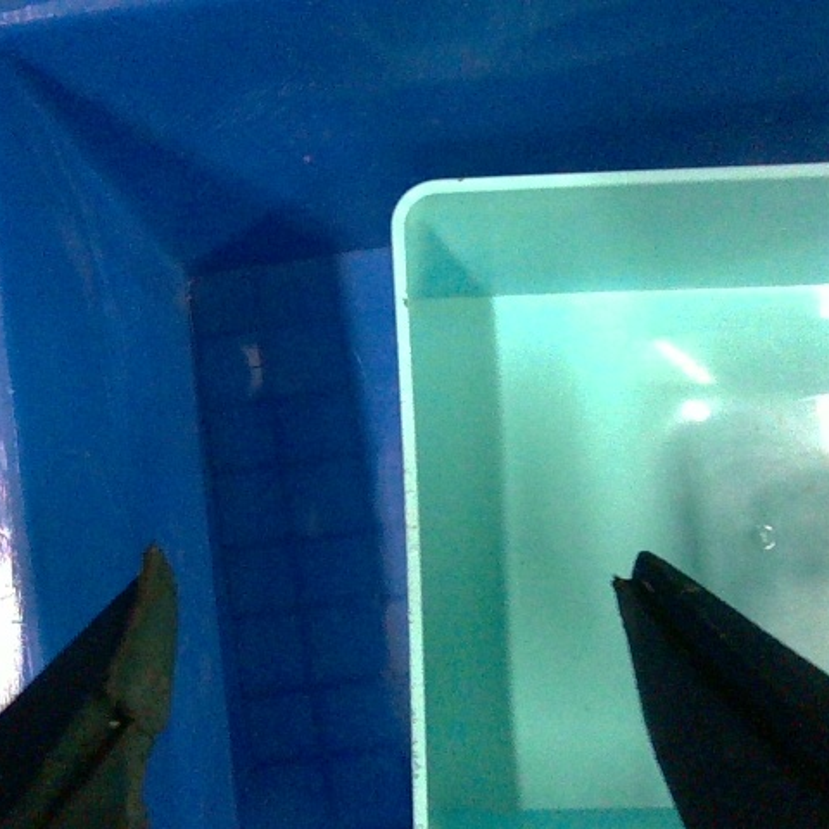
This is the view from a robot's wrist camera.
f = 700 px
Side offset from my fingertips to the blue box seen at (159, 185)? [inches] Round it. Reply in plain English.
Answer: 3 inches to the left, approximately.
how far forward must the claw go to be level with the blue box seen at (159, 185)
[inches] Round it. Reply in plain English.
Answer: Looks like 7 inches.
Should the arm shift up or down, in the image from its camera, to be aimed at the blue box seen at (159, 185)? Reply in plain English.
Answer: Up, toward the blue box seen at (159, 185).
